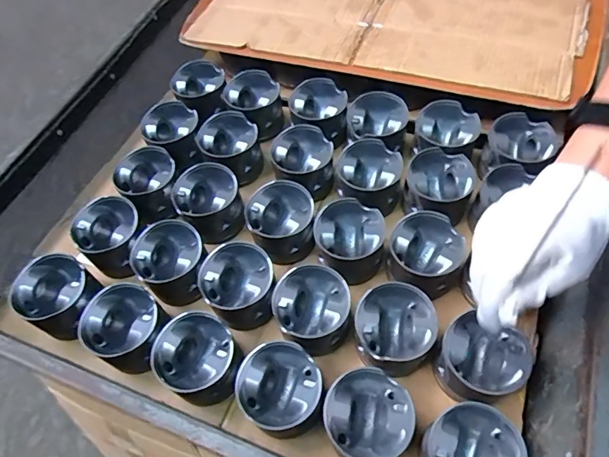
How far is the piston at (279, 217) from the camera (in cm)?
61.1
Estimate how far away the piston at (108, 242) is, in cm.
61.3
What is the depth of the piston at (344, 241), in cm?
58.4
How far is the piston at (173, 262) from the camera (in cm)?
60.0
